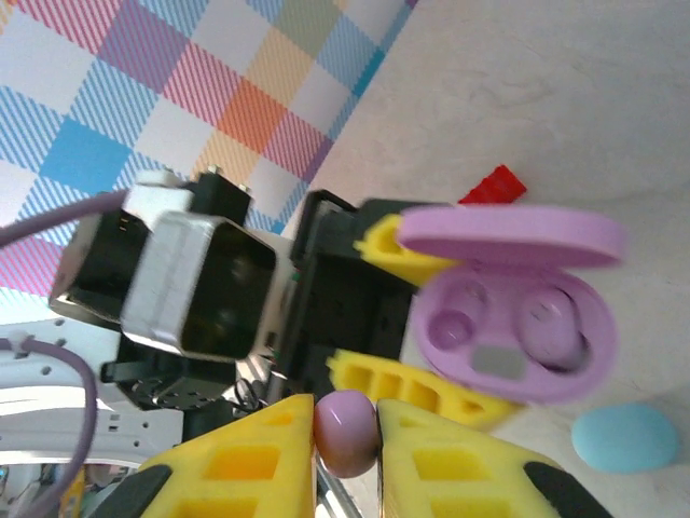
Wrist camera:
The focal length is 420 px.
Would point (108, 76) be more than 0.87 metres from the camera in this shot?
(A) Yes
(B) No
(B) No
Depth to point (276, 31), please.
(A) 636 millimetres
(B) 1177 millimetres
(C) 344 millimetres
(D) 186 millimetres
(A) 636 millimetres
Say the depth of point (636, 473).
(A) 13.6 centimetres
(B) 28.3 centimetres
(B) 28.3 centimetres
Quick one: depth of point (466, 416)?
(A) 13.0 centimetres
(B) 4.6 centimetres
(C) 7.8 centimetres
(A) 13.0 centimetres
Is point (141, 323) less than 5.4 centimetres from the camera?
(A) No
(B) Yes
(A) No
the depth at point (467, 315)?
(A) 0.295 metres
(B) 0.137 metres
(B) 0.137 metres
